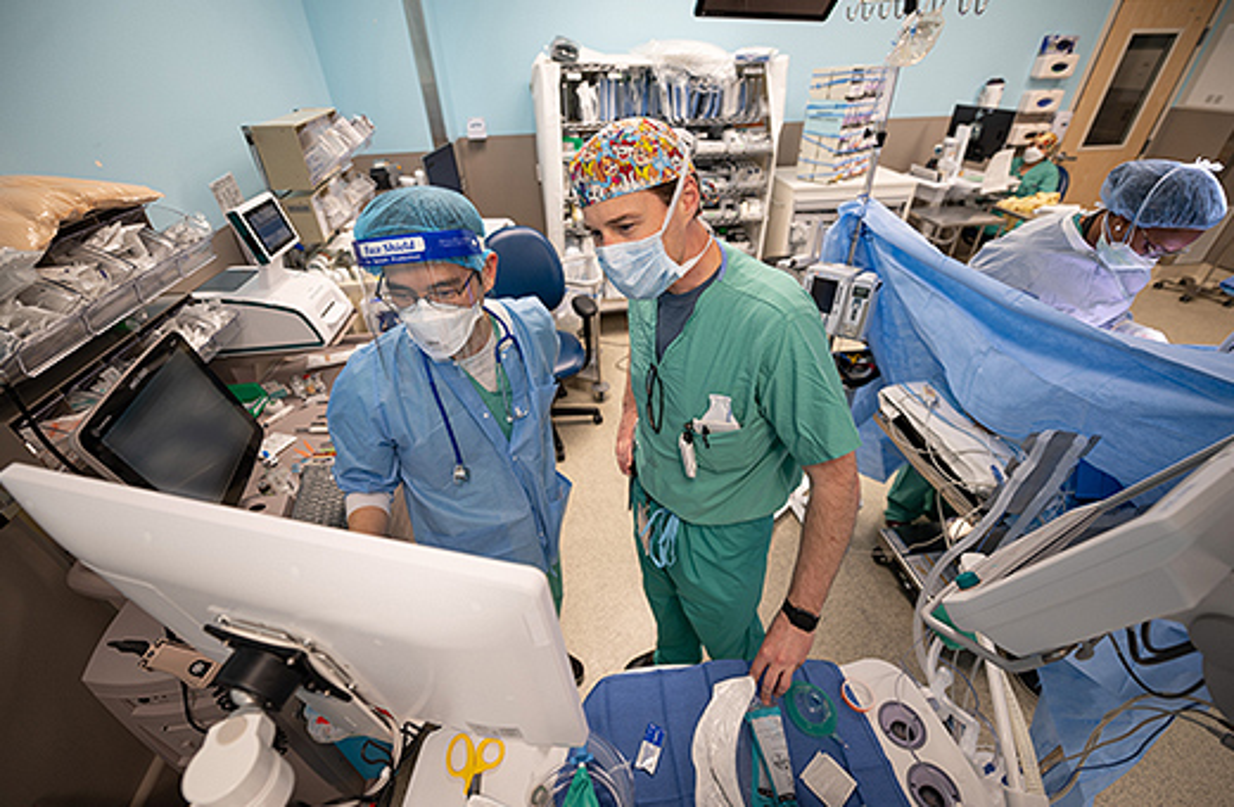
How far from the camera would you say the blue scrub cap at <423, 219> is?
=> 1.037 meters.
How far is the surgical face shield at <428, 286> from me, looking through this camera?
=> 1.056 meters.
